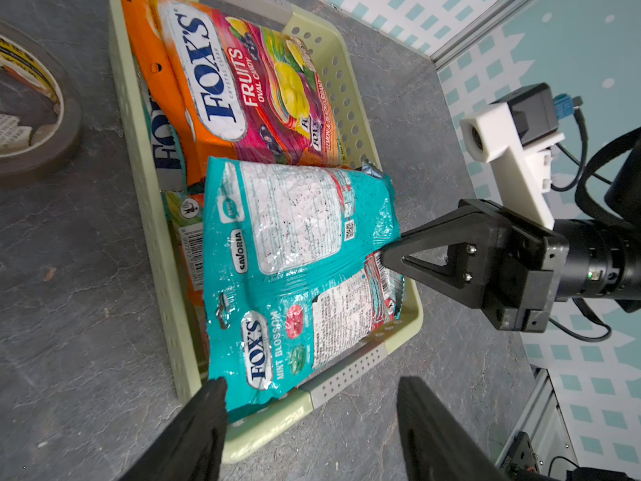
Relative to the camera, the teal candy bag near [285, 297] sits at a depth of 16.1 centimetres.
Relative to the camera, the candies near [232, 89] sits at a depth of 19.5 centimetres.
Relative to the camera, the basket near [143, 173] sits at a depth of 15.1 centimetres.
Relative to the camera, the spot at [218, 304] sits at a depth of 14.4 centimetres.
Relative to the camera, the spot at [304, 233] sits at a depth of 16.7 centimetres.
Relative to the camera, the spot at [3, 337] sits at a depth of 15.6 centimetres.
